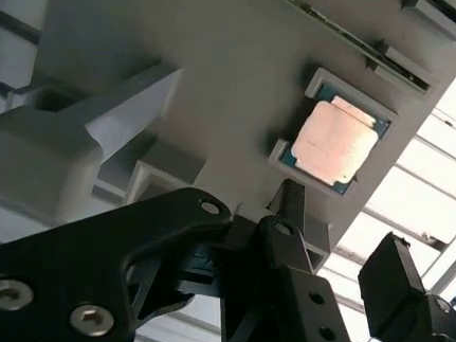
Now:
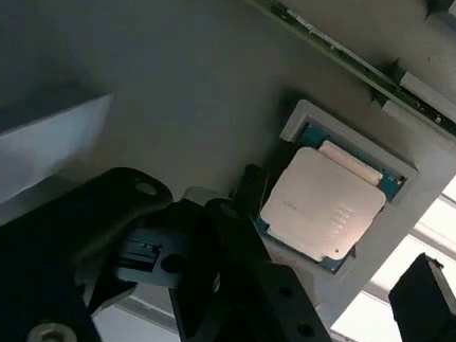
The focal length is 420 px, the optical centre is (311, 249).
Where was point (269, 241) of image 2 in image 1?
[297, 173]
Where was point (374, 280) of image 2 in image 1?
[370, 201]
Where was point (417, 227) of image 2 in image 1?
[400, 160]
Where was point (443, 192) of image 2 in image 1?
[417, 133]
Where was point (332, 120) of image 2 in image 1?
[340, 81]
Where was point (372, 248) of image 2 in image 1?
[369, 175]
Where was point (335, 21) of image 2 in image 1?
[341, 13]
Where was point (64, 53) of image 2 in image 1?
[151, 39]
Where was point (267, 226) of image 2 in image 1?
[295, 159]
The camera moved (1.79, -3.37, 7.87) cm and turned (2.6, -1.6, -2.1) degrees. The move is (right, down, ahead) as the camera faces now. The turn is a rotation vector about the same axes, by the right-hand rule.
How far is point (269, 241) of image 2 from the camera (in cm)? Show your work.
Same point in image 1: (297, 173)
Lens distortion: small
With the camera's turn undone = (297, 173) rotated by (-2.6, 1.6, 2.1) degrees = (311, 192)
Shift in y = 192 - 241 = -49 px
Pixels from centre = 192 - 249 = -57 px
Depth = (focal length * move down - pixels from centre * move ahead) / shift = (420 * (-3.37) - (-57) * 7.87) / (-49) = (-1415.4 - (-448.59)) / (-49) = -966.81 / (-49) = 19.7 cm
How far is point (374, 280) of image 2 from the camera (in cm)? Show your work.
Same point in image 1: (370, 201)
Lens distortion: small
With the camera's turn undone = (370, 201) rotated by (-2.6, 1.6, 2.1) degrees = (383, 222)
Shift in y = 222 - 280 = -58 px
Pixels from centre = 222 - 249 = -27 px
Depth = (focal length * move down - pixels from centre * move ahead) / shift = (420 * (-3.37) - (-27) * 7.87) / (-58) = (-1415.4 - (-212.49)) / (-58) = -1202.91 / (-58) = 20.7 cm
